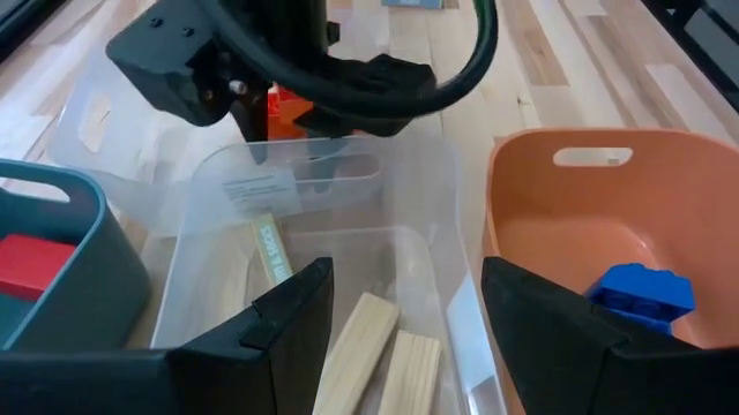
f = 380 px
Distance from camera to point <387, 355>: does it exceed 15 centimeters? yes
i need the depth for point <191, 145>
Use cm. 31.5 centimeters
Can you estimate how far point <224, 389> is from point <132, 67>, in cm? 15.9 centimeters
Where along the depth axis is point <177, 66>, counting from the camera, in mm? 150 millimeters
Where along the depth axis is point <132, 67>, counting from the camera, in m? 0.154 meters
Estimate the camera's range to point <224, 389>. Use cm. 4.5 centimeters
